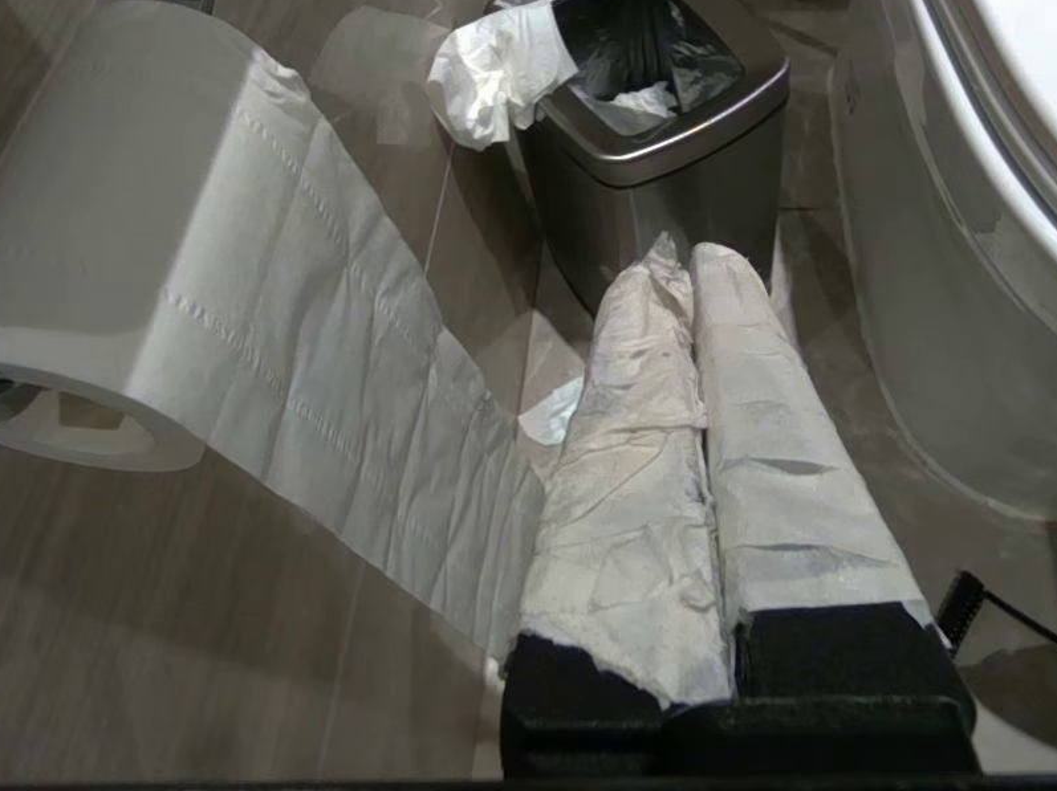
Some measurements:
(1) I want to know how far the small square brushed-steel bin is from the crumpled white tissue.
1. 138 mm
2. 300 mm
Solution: 1
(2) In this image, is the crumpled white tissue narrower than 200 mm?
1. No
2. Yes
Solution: 2
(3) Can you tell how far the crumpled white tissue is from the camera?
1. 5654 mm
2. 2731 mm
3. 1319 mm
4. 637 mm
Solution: 4
